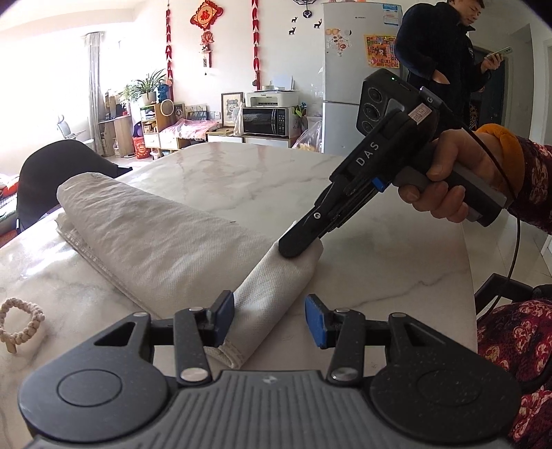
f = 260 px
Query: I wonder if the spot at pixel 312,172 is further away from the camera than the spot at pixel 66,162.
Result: No.
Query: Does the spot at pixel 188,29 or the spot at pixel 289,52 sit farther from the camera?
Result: The spot at pixel 188,29 is farther.
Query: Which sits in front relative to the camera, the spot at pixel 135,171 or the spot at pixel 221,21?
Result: The spot at pixel 135,171 is nearer the lens.
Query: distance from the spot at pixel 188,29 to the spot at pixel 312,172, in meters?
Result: Approximately 3.20 meters.
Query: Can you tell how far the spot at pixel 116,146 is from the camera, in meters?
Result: About 3.63 meters.
